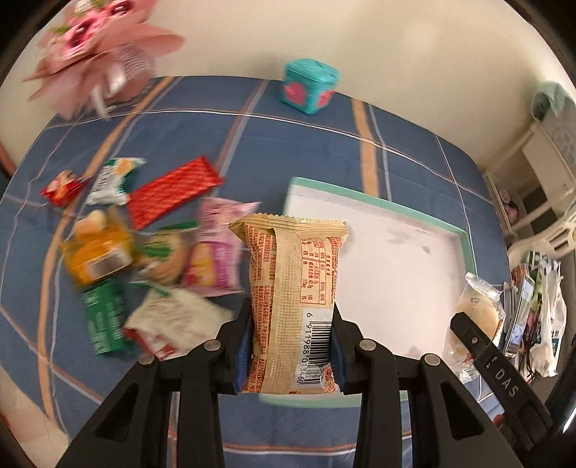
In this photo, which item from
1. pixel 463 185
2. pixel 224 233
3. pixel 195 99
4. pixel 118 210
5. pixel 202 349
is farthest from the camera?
pixel 463 185

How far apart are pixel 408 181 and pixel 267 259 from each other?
1.103 ft

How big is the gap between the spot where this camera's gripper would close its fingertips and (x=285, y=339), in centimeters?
4.3

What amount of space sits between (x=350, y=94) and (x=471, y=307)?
478 mm

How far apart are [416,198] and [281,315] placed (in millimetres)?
328

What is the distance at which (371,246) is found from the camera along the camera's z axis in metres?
0.26

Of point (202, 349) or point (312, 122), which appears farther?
point (312, 122)

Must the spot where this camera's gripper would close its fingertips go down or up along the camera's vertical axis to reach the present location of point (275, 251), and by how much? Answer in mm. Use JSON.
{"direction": "up", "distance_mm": 33}

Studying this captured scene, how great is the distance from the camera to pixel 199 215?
0.22 metres

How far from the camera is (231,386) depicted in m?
0.06

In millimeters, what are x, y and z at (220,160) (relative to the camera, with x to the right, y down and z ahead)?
(-89, -116, 273)

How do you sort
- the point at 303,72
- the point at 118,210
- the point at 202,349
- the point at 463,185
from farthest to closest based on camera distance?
the point at 463,185
the point at 303,72
the point at 118,210
the point at 202,349

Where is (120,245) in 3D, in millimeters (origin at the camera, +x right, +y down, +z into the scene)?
(-165, -1, 175)

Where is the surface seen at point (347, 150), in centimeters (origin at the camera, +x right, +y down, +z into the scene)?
(9.7, -15.3, 31.9)

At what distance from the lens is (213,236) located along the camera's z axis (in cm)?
19.5

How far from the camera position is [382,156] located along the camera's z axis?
1.088 feet

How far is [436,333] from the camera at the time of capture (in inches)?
9.18

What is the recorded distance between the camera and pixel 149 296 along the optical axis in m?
0.18

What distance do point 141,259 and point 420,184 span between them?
42.5 cm

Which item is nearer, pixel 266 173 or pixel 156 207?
pixel 156 207

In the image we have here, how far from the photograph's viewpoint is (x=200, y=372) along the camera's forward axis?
0.06 meters

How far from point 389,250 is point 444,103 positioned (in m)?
0.44

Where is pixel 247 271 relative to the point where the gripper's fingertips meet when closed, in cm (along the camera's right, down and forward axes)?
(-4.1, -0.9, 9.7)

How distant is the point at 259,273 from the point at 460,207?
0.44 meters

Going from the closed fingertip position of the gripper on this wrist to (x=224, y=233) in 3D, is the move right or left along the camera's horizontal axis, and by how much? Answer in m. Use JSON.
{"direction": "left", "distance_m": 0.057}

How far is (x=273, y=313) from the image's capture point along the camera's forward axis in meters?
0.09

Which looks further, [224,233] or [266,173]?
[266,173]
